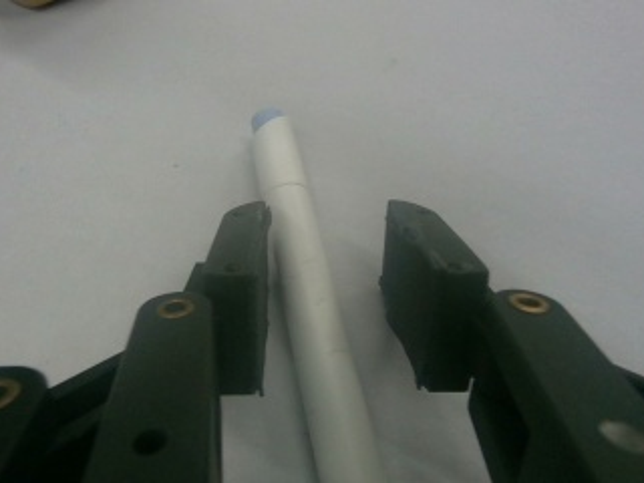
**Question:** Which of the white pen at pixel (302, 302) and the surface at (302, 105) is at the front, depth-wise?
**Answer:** The white pen at pixel (302, 302).

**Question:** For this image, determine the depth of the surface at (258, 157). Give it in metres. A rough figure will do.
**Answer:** It's roughly 0.12 metres from the lens.

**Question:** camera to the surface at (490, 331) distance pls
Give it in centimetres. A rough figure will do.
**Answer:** I'd estimate 7 centimetres.

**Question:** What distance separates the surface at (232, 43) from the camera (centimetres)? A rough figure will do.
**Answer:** It's about 15 centimetres away.

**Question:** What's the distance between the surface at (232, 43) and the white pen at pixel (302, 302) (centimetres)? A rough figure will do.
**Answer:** Estimated: 10 centimetres.

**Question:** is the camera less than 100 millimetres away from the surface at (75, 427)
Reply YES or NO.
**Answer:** YES

